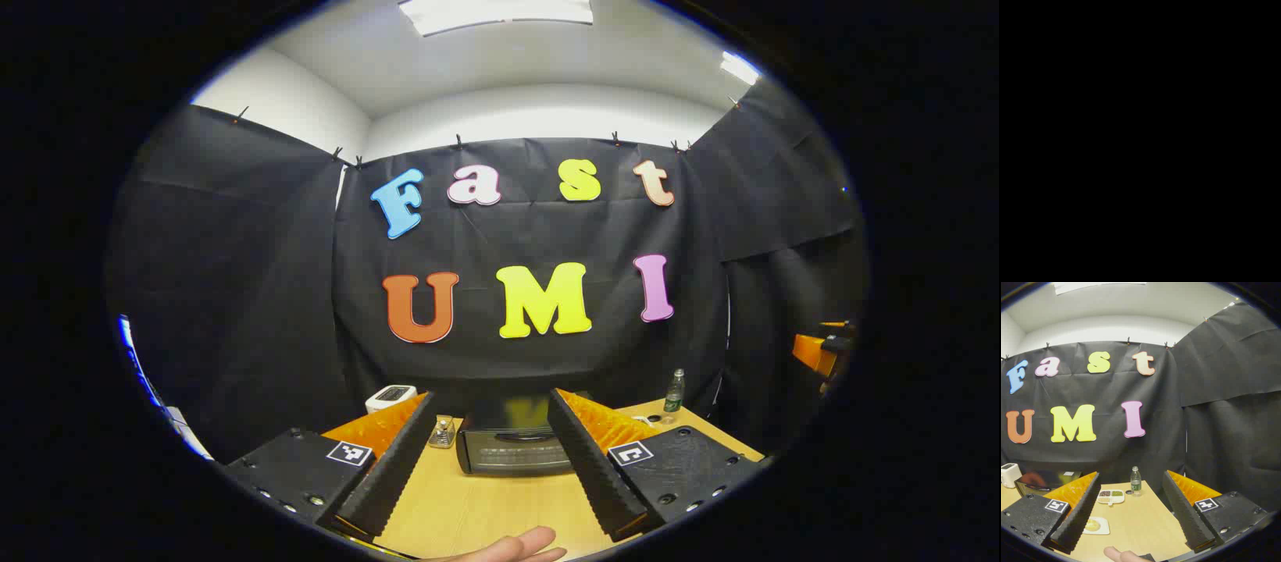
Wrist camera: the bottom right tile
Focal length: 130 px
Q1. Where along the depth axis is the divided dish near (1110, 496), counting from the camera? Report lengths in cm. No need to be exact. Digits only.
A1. 64

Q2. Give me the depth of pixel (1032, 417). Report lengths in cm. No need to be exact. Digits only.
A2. 76

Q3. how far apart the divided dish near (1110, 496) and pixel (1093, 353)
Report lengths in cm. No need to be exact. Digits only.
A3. 130

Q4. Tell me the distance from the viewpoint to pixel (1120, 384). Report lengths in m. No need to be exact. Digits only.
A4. 1.01

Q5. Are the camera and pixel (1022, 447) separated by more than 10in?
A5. yes

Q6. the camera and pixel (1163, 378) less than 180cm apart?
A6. yes

